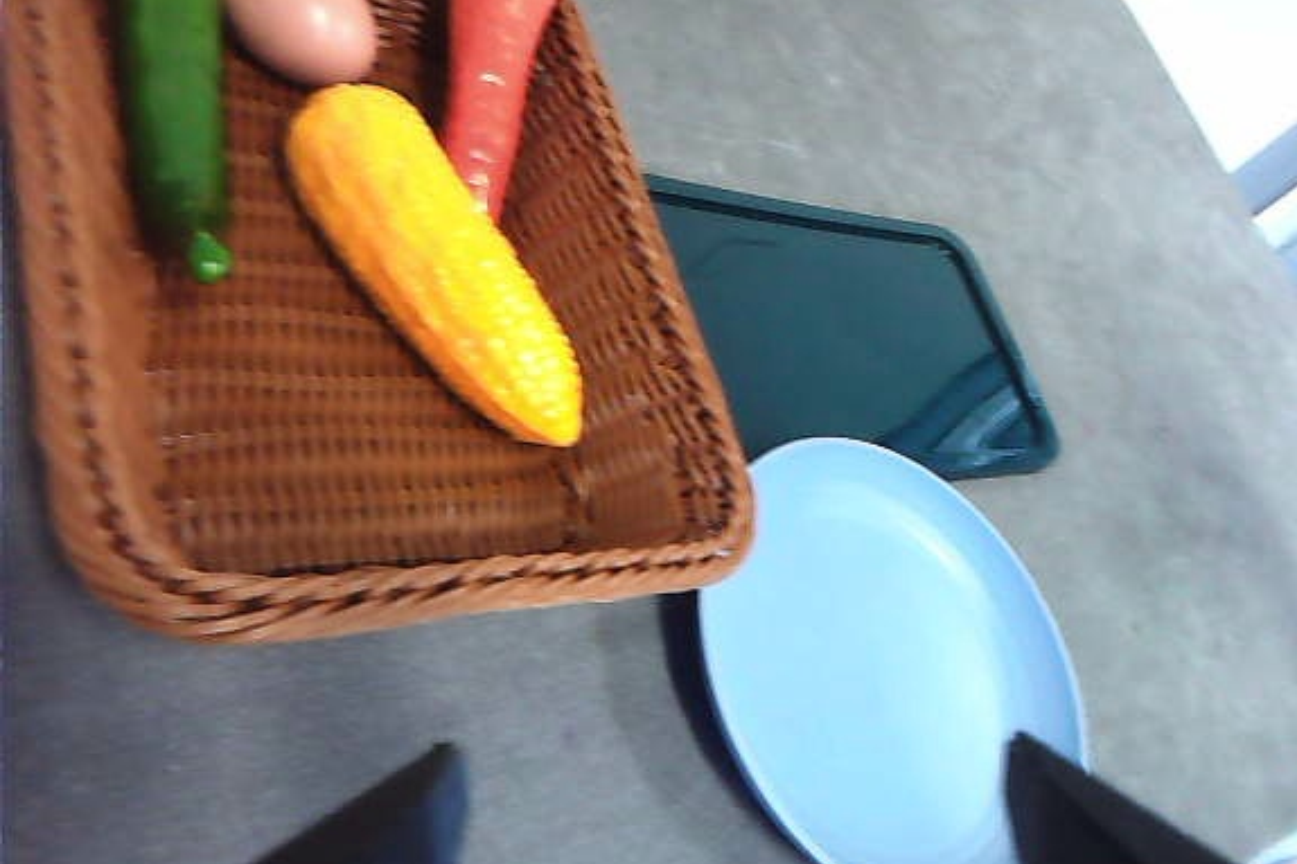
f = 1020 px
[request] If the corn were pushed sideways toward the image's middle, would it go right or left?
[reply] right
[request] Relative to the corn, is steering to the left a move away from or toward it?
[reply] toward
